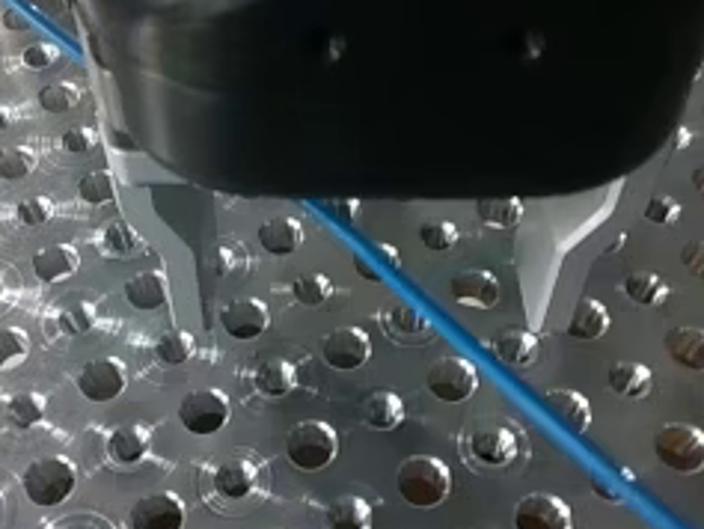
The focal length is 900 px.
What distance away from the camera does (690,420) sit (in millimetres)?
162

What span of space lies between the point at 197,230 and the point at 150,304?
0.123ft

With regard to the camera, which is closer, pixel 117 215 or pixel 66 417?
pixel 66 417

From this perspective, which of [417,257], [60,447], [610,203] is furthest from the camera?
[417,257]

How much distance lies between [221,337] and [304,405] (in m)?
0.021

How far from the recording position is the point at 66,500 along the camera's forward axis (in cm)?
15.2

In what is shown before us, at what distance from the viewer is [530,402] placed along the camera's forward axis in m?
0.159

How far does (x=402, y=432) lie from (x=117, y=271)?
0.064 metres

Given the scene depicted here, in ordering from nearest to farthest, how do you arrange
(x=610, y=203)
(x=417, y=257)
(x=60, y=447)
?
(x=610, y=203) → (x=60, y=447) → (x=417, y=257)

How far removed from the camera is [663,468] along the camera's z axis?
157 mm

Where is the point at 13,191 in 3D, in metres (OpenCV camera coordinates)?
(-0.071, -0.015, 0.186)

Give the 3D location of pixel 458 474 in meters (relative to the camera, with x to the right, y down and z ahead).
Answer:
(0.018, 0.036, 0.156)

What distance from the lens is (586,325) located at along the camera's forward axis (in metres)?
0.174

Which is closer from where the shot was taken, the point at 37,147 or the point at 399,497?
the point at 399,497

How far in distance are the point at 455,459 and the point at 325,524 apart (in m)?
0.025

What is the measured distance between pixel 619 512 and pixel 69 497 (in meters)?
0.092

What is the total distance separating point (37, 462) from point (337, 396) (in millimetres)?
54

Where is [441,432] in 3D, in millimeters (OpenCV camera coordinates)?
(16, 30, 160)

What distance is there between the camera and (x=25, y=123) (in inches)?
7.74

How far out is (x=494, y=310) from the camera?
0.173m

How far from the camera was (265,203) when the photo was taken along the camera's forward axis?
0.186 meters

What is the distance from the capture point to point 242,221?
18.3 centimetres

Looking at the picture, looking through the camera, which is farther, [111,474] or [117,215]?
[117,215]
